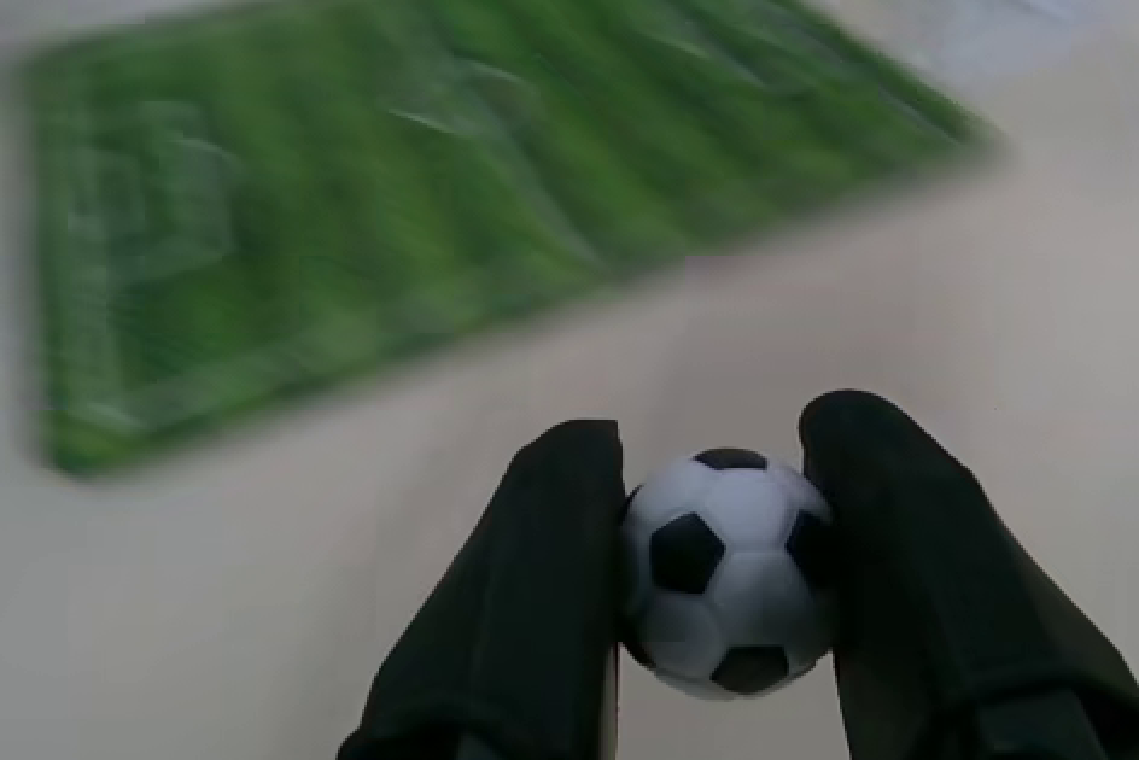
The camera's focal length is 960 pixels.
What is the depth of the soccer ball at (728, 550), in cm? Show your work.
Actual span ~ 2.2 cm
Opposite edges: (728, 449), (728, 696)
Apparent span = 696 - 449 = 247 px
Depth = focal length * actual span / apparent span = 960 * 2.2 / 247 = 8.6 cm
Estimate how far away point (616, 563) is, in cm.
8.2
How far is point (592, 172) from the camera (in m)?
0.272
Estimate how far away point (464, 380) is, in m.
0.218
